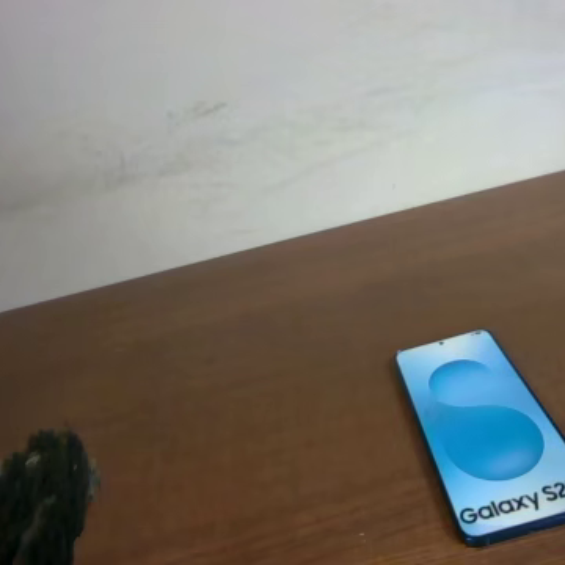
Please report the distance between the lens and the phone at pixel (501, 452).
about 11.4 in
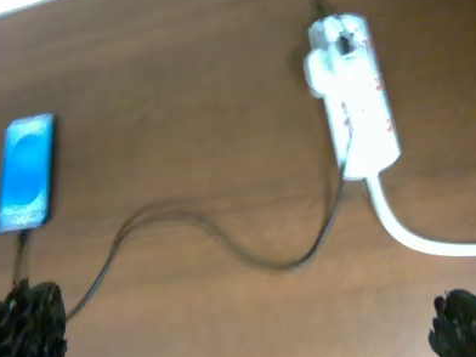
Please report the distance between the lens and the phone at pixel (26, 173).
about 21.6 in
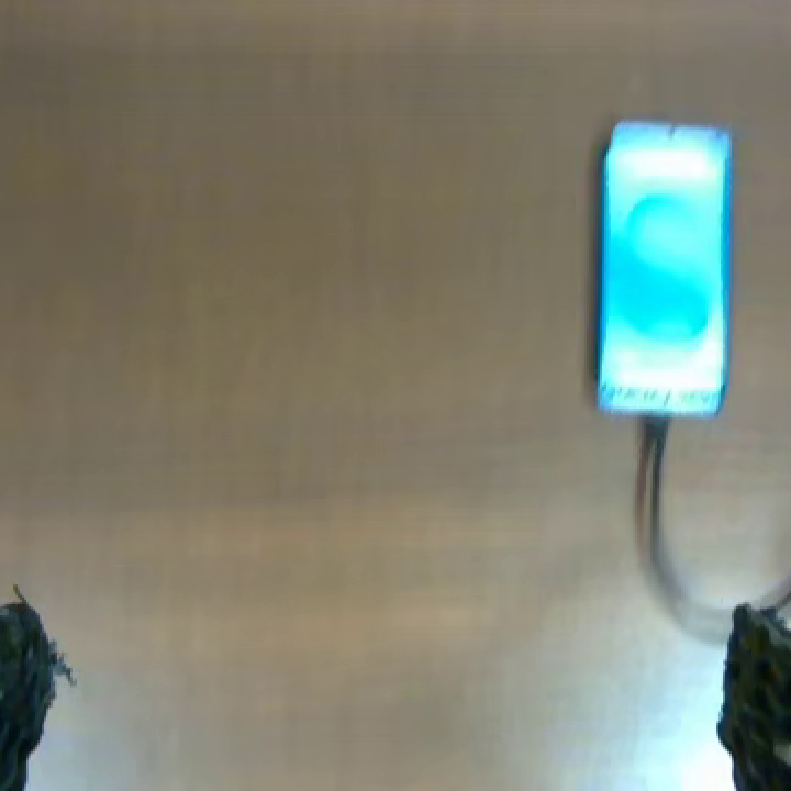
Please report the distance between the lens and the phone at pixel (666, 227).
about 16.4 in
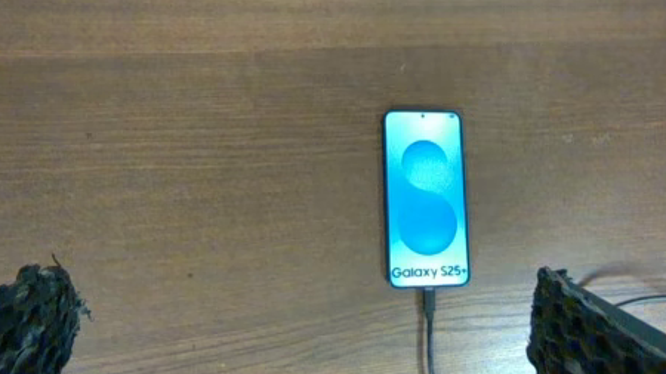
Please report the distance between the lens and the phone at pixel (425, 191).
about 17.1 in
